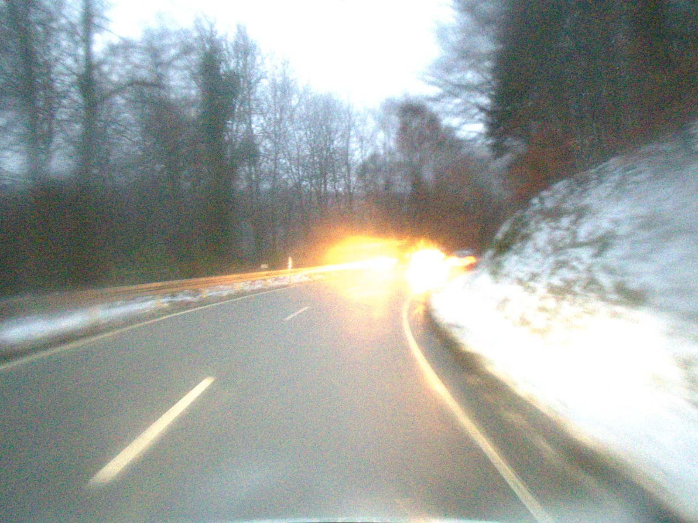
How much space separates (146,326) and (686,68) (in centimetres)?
1069

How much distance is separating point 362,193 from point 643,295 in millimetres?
60388

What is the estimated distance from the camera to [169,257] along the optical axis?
31407 millimetres

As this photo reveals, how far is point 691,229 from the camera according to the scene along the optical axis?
947cm

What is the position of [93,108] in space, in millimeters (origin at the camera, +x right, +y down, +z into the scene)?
(-8932, -5103, 24448)

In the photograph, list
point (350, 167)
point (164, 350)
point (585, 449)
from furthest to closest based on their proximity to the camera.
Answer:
point (350, 167) > point (164, 350) > point (585, 449)

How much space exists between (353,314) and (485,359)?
347 inches

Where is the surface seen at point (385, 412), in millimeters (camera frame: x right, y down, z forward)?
(373, 1459, 7130)

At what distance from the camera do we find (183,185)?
118 feet

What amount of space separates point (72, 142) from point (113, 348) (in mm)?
14578

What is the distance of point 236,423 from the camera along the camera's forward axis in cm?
640

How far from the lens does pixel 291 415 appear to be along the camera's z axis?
6907 millimetres

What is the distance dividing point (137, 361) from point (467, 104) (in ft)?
71.7

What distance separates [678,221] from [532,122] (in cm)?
1259

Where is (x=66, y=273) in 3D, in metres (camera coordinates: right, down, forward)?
(-9.12, 0.37, 22.59)

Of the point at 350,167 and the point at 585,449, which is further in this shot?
the point at 350,167

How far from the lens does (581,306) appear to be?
11233 millimetres

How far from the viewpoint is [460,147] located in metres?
39.3

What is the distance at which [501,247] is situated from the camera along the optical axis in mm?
23899

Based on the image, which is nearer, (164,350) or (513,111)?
(164,350)

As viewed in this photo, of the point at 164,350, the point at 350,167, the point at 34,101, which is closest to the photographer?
the point at 164,350

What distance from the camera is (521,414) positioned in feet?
23.0

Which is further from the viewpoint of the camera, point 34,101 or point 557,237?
point 34,101
